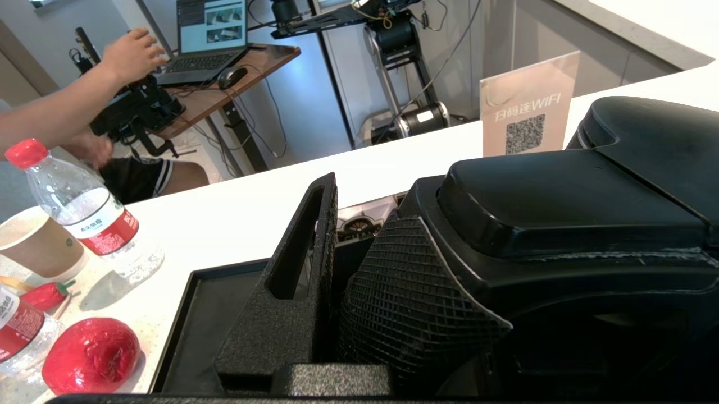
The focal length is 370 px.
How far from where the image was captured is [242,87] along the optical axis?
1095mm

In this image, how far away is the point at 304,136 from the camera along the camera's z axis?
6.861 ft

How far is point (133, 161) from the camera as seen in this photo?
1138 mm

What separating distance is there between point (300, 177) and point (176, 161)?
2.881 ft

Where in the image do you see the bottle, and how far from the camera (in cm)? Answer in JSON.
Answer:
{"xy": [90, 215], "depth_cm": 42.4}

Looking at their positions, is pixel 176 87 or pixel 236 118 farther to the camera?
pixel 236 118

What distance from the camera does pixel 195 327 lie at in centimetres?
41.9

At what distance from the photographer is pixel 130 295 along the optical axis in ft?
1.593

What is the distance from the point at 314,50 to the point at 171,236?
1447mm

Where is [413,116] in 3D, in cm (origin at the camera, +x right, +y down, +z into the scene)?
(19.8, -34.2, 137.8)

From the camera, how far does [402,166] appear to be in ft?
1.884

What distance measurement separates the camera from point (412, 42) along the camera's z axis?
1.382m

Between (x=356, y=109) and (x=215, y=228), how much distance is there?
1.543 metres

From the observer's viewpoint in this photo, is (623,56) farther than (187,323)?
Yes

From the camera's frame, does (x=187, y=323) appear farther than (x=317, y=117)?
No

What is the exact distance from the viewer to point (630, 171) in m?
0.072

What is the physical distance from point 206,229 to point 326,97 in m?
1.506

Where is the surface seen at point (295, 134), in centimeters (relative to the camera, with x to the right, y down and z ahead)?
(-37.1, -41.8, 208.4)
